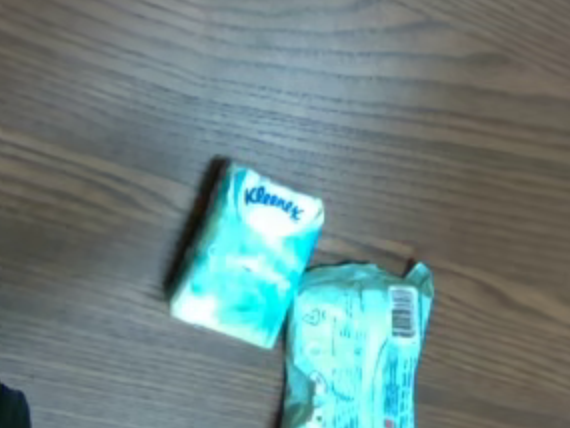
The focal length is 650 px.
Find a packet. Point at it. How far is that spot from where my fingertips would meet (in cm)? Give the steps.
Where the fingertips would meet: at (317, 413), depth ≈ 9.5 cm
Packet: at (359, 313), depth ≈ 32.3 cm
Ahead = object depth - fingertip depth = 32.3 - 9.5 = 22.8 cm
Right of the fingertips ≈ 1.8 cm
Down from the fingertips ≈ 3.0 cm
Straight-line distance = √(ahead² + right² + down²) = √(22.8² + 1.8² + 3.0²) = 23.1 cm
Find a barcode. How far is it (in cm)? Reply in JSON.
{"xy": [399, 295], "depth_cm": 33.1}
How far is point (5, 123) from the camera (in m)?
0.285
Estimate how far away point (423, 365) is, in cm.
36.7
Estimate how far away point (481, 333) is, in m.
0.378
